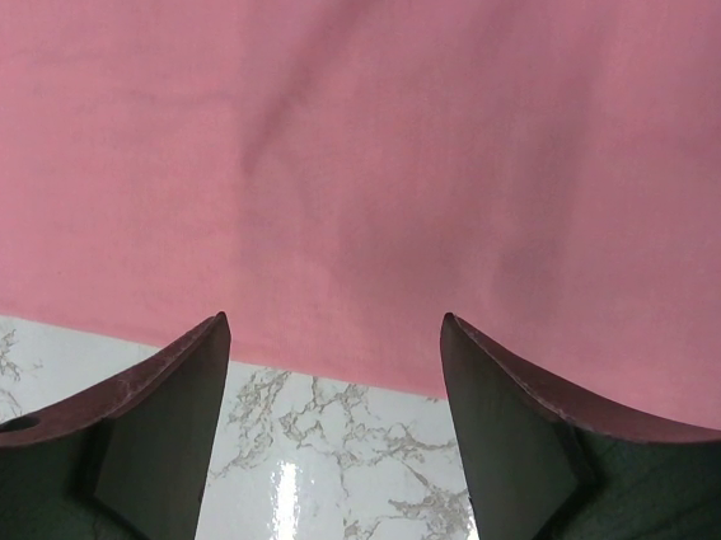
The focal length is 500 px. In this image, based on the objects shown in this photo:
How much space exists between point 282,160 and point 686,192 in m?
0.141

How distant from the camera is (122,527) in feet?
0.252

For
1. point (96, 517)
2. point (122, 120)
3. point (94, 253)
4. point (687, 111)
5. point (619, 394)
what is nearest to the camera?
point (96, 517)

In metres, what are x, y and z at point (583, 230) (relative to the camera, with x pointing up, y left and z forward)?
(0.014, -0.077, 0.175)

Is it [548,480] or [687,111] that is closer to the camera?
[548,480]

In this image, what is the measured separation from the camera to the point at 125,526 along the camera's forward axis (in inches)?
3.07

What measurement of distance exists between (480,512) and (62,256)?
0.216 metres

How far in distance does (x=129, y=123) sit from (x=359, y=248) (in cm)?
11.3

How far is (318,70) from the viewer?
182 millimetres

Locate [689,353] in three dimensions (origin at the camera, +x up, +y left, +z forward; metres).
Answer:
(-0.029, -0.114, 0.176)

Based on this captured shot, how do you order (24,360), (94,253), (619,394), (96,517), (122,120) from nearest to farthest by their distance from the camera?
(96,517) → (619,394) → (122,120) → (94,253) → (24,360)

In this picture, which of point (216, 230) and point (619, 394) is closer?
point (619, 394)

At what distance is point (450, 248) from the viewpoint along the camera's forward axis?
0.614 feet

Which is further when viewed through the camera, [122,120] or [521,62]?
[122,120]

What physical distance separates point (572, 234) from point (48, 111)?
22.5cm

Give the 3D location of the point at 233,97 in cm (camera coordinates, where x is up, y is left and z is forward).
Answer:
(6.8, 5.0, 19.3)

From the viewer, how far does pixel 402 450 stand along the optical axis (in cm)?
21.3

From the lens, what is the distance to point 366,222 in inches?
7.57

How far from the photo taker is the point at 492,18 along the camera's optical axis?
0.165 meters

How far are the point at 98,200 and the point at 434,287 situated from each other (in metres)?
0.154

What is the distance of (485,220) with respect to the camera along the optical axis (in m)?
0.182

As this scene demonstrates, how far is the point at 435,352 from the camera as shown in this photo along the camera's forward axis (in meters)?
0.199

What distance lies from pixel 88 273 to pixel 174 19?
0.122 metres
